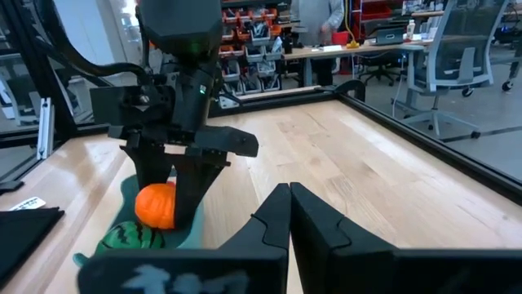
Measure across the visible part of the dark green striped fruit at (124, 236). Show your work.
True size ~ 5.4 cm
Edges: (102, 238), (160, 233)
Size in the image = sqrt((160 - 102)**2 + (238 - 233)**2) = 58 px
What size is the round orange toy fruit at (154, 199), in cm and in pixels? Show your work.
True size ~ 4.2 cm
Edges: (154, 184), (154, 227)
Size in the image = 227 - 184 = 43 px
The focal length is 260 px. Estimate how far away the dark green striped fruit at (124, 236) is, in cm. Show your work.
Depth = focal length * true size / size in the image = 260 * 5.4 / 58 = 24.2 cm
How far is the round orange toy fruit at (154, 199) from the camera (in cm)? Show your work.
Depth = focal length * true size / size in the image = 260 * 4.2 / 43 = 25.4 cm
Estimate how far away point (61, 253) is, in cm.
30.8
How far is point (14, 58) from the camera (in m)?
2.58
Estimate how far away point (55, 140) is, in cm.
63.0
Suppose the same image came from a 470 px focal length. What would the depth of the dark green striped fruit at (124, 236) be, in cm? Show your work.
Depth = focal length * true size / size in the image = 470 * 5.4 / 58 = 43.8 cm
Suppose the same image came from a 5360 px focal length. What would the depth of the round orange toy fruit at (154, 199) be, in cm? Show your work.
Depth = focal length * true size / size in the image = 5360 * 4.2 / 43 = 523.5 cm
